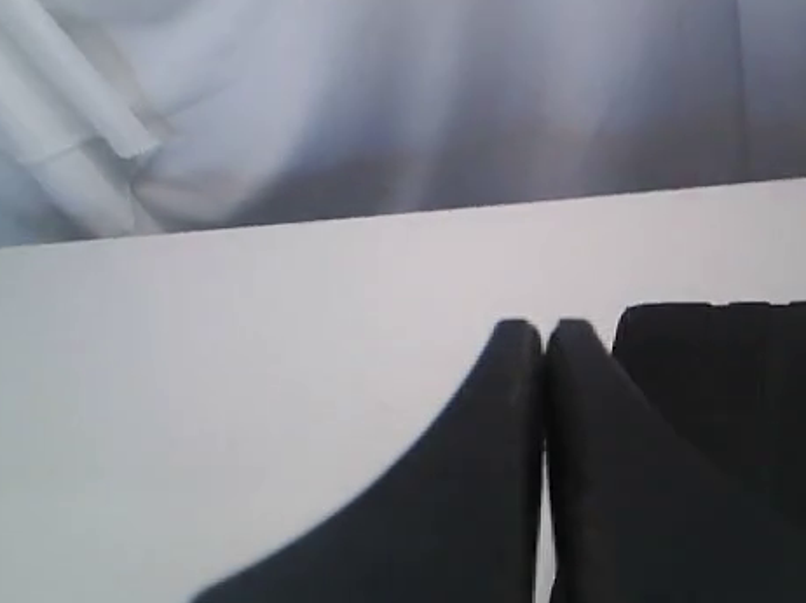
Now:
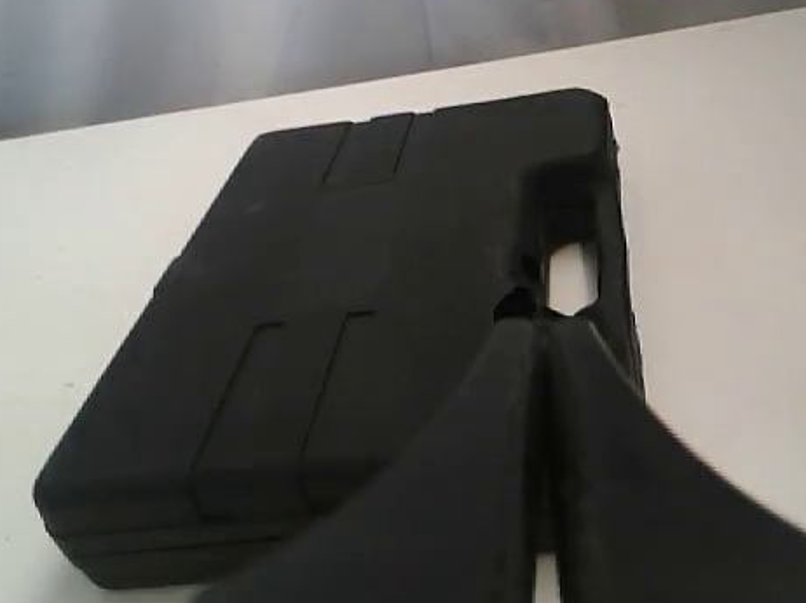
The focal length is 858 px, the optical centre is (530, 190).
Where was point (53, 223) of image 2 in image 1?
[438, 327]
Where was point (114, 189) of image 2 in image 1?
[482, 293]
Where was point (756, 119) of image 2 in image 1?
out of view
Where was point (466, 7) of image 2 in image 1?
[787, 86]
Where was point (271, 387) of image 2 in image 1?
out of view
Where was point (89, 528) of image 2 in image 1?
out of view
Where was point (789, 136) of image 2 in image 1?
out of view
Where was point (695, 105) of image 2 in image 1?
out of view
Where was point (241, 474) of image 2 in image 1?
out of view
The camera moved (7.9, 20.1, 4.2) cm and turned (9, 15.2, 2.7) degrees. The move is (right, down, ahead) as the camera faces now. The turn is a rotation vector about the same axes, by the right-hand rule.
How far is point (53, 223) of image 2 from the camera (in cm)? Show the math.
Same point in image 1: (438, 327)
Lens distortion: small
Without the rotation = (438, 327) rotated by (-9, -15.2, -2.7) degrees = (197, 496)
Parallax in y = 496 - 223 = 273 px
Pixels from centre = 496 - 190 = 306 px
Depth = (focal length · move down - pixels from centre · move ahead) / parallax = (858 · 20.1 - 306 · 4.2) / 273 = (17245.8 - 1285.2) / 273 = 15960.6 / 273 = 58.5 cm
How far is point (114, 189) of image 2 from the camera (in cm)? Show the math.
Same point in image 1: (482, 293)
Lens distortion: small
Without the rotation = (482, 293) rotated by (-9, -15.2, -2.7) degrees = (247, 452)
Parallax in y = 452 - 189 = 263 px
Pixels from centre = 452 - 190 = 262 px
Depth = (focal length · move down - pixels from centre · move ahead) / parallax = (858 · 20.1 - 262 · 4.2) / 263 = (17245.8 - 1100.4) / 263 = 16145.4 / 263 = 61.4 cm
